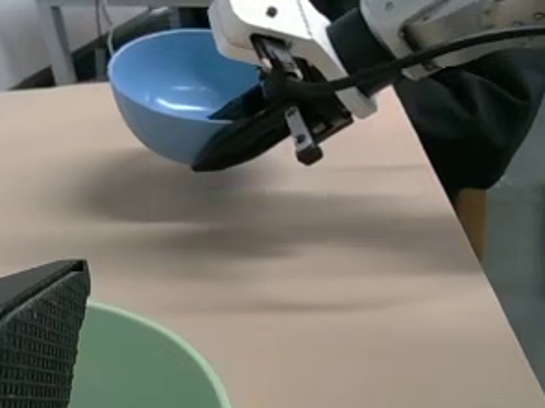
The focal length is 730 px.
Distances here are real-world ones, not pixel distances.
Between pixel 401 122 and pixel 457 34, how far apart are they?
0.882 feet

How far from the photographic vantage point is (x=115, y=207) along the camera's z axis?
0.48 meters

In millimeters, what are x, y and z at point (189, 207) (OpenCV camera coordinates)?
(-54, 3, 478)

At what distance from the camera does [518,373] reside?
1.058ft

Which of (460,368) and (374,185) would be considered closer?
(460,368)

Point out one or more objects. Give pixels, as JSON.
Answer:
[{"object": "blue bowl", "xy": [167, 96]}]

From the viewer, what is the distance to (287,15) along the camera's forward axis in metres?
0.41

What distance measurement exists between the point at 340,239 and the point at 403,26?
0.12 meters

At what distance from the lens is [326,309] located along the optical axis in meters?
0.37

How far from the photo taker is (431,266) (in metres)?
0.40

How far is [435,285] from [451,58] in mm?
127

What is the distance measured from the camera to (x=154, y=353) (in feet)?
0.79

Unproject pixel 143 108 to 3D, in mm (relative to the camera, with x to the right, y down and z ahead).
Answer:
(-82, -61, 463)

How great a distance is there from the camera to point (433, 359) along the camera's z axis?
1.091 feet

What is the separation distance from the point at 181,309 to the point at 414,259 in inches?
5.25

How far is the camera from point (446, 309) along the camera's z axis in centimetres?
36.6
